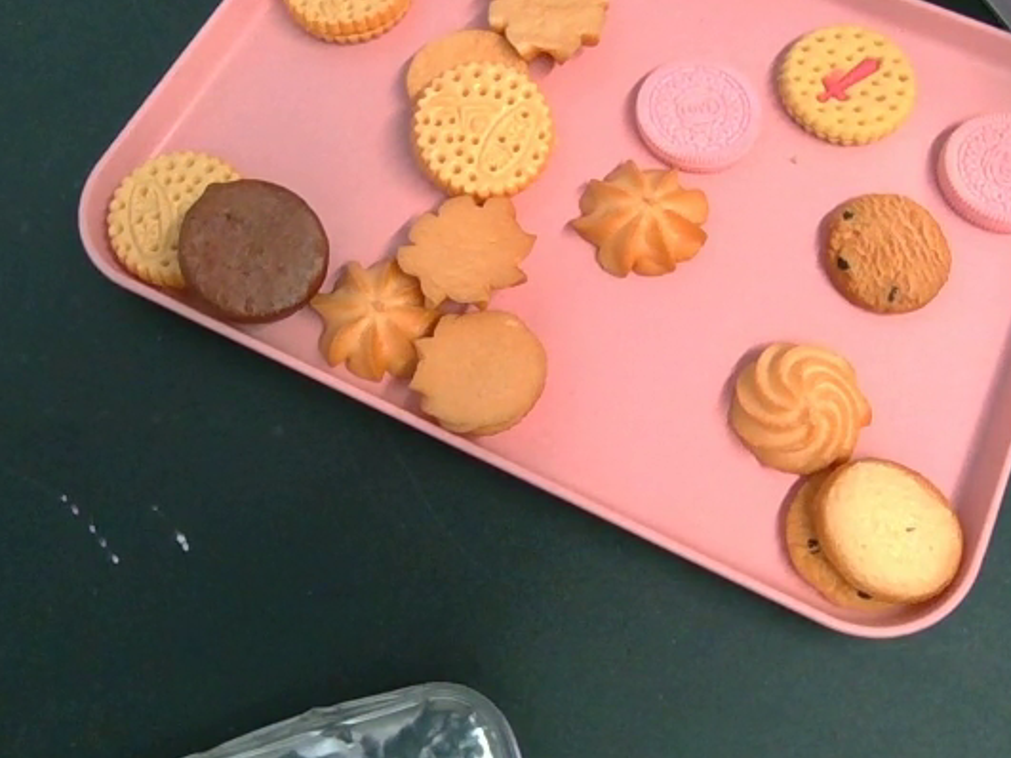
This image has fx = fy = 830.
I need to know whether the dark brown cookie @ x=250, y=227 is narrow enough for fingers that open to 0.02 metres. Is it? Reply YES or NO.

NO

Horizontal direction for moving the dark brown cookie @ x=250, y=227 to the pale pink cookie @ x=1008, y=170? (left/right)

right

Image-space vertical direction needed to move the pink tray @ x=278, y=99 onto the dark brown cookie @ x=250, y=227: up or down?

down

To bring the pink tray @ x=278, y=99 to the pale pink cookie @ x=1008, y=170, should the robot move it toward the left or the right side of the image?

right

